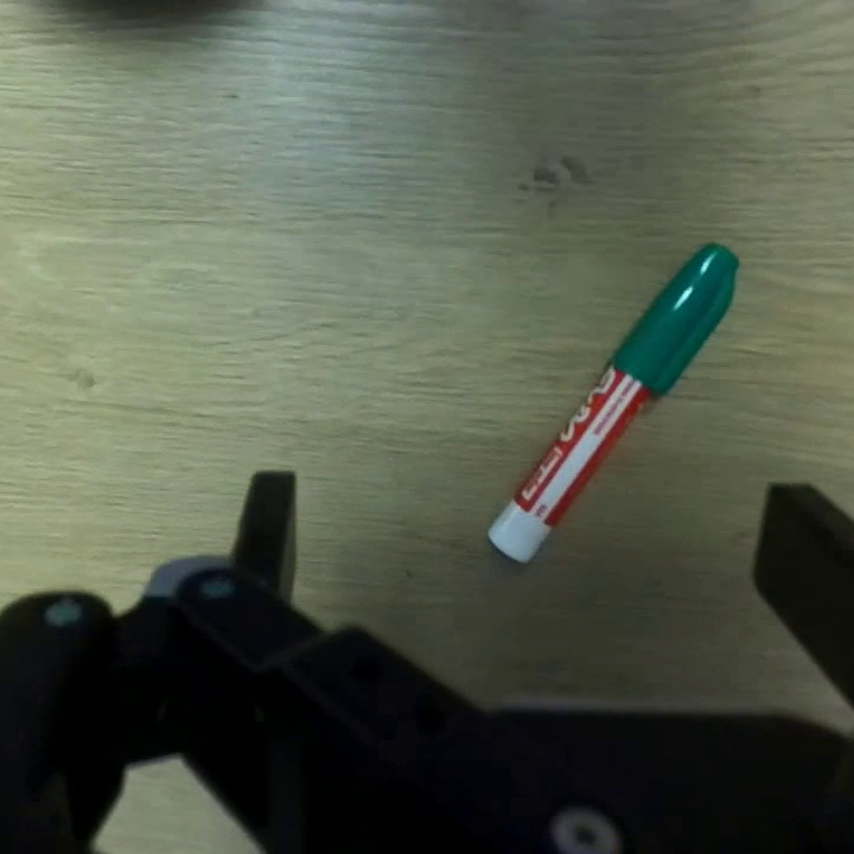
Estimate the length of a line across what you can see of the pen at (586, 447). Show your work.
Physical span ≈ 12.7 cm
Endpoints: (507, 555), (730, 251)
Span in pixels = √((730 - 507)² + (555 - 251)²) = 377 px
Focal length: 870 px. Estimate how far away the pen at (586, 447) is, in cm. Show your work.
Distance = focal length · physical span / span in pixels = 870 · 12.7 / 377 = 29.3 cm
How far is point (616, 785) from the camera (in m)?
0.08
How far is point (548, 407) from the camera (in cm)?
31.1
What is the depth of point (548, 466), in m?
0.31
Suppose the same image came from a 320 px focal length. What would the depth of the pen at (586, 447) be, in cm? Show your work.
Distance = focal length · physical span / span in pixels = 320 · 12.7 / 377 = 10.8 cm
